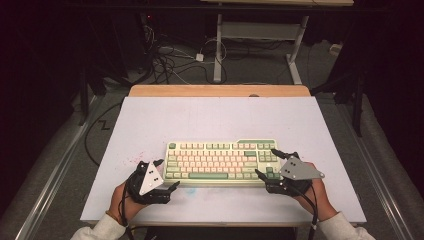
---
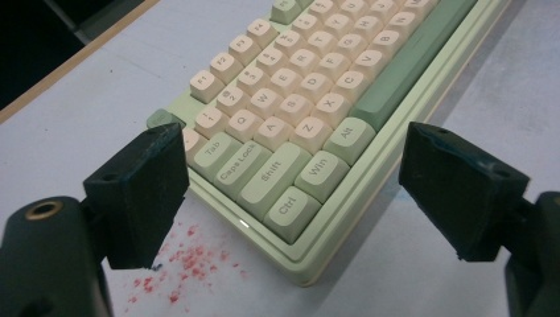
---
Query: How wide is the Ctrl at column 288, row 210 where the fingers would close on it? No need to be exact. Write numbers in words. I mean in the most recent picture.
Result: Two centimetres
